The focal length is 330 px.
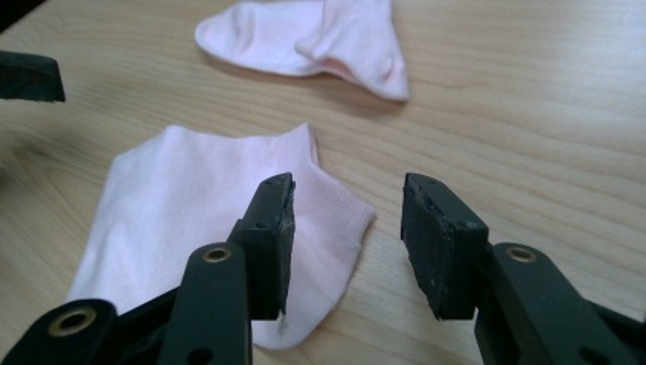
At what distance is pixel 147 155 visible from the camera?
15.8 centimetres

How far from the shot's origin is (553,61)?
0.494 feet

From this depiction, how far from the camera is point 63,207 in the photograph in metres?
0.181

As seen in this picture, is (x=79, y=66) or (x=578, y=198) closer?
(x=578, y=198)

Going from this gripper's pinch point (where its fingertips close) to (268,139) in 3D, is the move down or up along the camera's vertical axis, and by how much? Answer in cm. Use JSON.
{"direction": "up", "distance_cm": 2.8}

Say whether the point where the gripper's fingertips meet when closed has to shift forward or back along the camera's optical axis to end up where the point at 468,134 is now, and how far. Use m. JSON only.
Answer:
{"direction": "forward", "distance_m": 0.028}

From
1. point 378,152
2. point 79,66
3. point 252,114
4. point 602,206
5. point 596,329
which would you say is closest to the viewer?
point 596,329

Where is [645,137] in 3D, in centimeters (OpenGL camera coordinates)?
(11.9, 1.6, -12.1)

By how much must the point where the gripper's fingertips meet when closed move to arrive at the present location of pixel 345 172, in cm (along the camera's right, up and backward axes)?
(0.1, 1.1, -3.4)

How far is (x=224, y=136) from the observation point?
178 millimetres

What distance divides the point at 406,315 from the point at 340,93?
11.3cm

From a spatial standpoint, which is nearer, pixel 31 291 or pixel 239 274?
pixel 239 274

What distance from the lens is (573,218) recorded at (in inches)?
4.42

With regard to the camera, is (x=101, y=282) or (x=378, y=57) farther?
(x=378, y=57)

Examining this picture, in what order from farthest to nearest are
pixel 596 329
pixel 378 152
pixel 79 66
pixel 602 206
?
pixel 79 66 > pixel 378 152 > pixel 602 206 > pixel 596 329

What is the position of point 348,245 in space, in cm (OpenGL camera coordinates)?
(1.0, -2.4, -12.6)

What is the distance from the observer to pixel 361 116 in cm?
16.1

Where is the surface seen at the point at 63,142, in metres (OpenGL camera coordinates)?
(-0.170, 0.026, -0.215)

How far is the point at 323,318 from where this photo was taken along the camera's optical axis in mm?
115

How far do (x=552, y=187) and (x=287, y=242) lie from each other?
100 mm

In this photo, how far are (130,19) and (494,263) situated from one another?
0.350 m

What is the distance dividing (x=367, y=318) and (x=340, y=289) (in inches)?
0.53

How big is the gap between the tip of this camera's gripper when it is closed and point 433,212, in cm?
4.1

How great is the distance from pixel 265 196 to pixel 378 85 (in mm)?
88

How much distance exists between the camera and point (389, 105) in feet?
0.528

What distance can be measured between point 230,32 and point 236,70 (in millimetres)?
34

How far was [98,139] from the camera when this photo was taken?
0.679 ft
